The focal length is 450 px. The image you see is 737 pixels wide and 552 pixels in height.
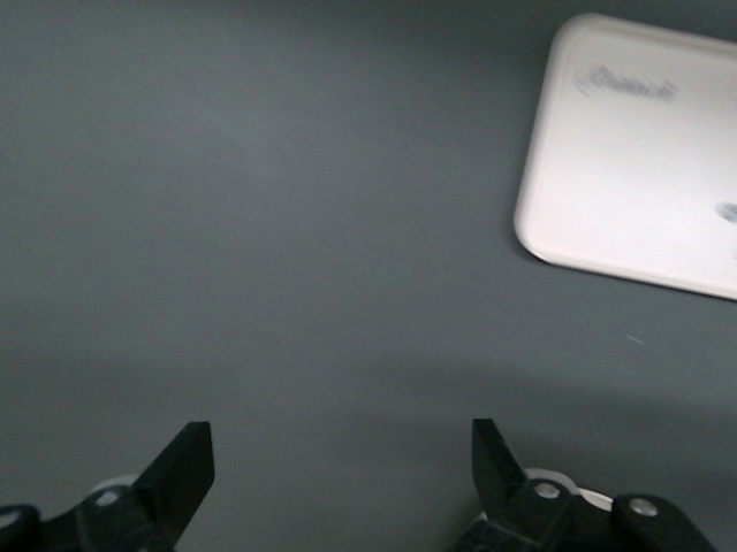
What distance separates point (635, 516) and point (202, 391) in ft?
1.34

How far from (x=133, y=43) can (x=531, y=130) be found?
0.38 meters

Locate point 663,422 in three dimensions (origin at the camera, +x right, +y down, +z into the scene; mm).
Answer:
(289, 141, 438)

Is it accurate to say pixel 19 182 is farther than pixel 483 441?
Yes

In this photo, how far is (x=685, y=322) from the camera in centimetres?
43.1

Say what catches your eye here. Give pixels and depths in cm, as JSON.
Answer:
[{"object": "tray", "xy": [635, 150], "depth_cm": 41.2}]

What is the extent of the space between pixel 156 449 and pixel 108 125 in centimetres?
31.4

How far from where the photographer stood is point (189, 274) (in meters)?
0.42

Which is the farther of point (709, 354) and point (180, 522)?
point (709, 354)

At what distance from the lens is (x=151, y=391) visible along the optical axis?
0.43m

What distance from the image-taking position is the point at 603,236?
0.42m

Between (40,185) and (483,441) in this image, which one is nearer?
(483,441)

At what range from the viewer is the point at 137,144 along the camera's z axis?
41.3cm

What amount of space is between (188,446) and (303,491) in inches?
13.76

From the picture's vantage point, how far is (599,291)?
0.43 m

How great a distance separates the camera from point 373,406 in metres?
0.44

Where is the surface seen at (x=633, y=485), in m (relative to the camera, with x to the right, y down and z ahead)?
(0.263, 0.206, 0.444)

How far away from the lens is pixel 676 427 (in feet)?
1.44
